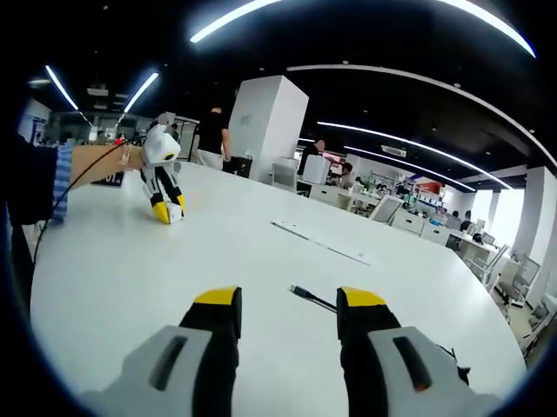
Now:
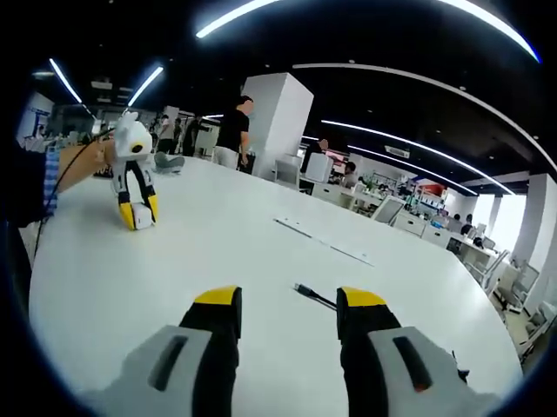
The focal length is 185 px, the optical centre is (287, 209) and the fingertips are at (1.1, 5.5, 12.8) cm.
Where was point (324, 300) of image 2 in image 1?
[321, 301]
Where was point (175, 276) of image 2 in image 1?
[174, 280]
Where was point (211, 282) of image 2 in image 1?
[211, 284]
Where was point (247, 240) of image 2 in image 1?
[244, 243]
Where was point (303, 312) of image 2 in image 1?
[301, 313]
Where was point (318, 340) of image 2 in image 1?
[314, 341]
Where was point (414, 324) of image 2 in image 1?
[414, 324]
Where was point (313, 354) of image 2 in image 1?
[310, 354]
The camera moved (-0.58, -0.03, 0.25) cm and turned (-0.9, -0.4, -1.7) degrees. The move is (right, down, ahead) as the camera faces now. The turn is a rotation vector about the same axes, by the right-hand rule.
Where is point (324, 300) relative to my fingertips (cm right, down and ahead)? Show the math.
Match in image 1: (321, 301)
Lens distortion: small
Without the rotation = (321, 301) rotated by (0.9, 0.4, 1.7) degrees = (319, 298)
Parallax in x = 319 - 324 = -5 px, too small to triangulate
Depth: about 23.3 cm
Right of the camera: about 5.3 cm
Down from the camera: about 12.9 cm
From the fingertips = (right, down, depth) - fingertips = (5.3, 12.9, 23.3) - (1.1, 5.5, 12.8) = (4.2, 7.4, 10.5) cm
Between the fingers? no
